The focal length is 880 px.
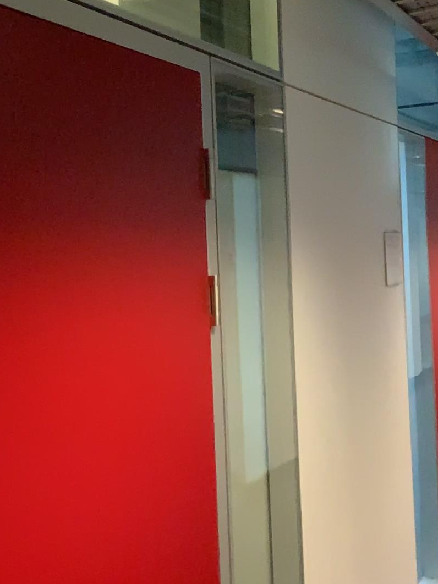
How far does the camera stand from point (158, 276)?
6.21 ft

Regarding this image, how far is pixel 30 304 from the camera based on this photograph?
1.49 meters

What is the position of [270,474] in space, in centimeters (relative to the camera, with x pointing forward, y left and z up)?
(255, -15, -52)

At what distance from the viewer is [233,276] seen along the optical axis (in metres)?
2.48

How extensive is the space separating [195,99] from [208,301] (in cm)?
49

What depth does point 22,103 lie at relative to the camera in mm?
1465

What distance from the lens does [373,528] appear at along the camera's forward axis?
3256 mm

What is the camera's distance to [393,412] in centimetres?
352

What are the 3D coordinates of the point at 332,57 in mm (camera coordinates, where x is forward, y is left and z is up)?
(2893, -378, 783)

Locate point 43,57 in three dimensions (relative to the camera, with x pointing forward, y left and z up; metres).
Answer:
(1.52, 0.31, 0.41)

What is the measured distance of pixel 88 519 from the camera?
1643 millimetres

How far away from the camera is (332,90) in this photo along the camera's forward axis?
9.48 ft

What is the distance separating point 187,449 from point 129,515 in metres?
0.27

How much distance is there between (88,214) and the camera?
1.64 m
